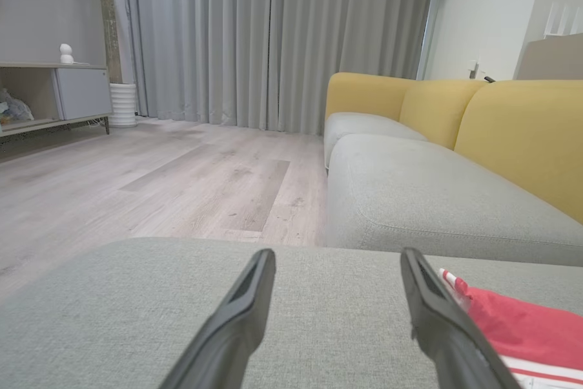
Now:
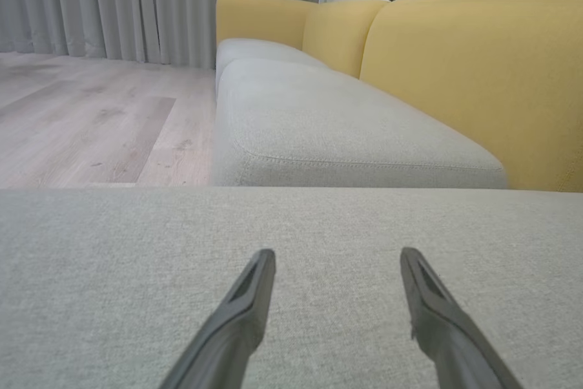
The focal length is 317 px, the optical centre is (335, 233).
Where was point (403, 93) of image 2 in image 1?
[499, 166]
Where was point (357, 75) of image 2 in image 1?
[453, 147]
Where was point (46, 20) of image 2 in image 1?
[197, 97]
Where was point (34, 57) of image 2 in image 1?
[185, 124]
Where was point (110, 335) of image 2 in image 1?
[339, 337]
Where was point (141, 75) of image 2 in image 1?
[263, 141]
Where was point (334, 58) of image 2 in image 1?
[431, 130]
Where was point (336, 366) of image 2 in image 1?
hidden
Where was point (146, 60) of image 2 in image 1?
[266, 128]
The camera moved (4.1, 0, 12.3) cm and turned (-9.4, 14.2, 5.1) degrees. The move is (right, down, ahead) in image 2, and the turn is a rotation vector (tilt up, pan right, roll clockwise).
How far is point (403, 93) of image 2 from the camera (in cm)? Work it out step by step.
Same point in image 1: (499, 166)
Lens distortion: small
With the camera's turn undone = (499, 166) rotated by (9.4, -14.2, -5.1) degrees = (406, 107)
Parallax in y = 107 - 93 = 14 px
Pixels from centre = 107 - 233 = -126 px
Depth = (focal length * move down - pixels from centre * move ahead) / parallax = (317 * 0 - (-126) * 12.3) / 14 = (0 - (-1549.8)) / 14 = 1549.8 / 14 = 110.7 cm
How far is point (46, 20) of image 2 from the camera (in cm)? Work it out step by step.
Same point in image 1: (197, 97)
Lens distortion: too large to triangulate
Depth: about 241.6 cm
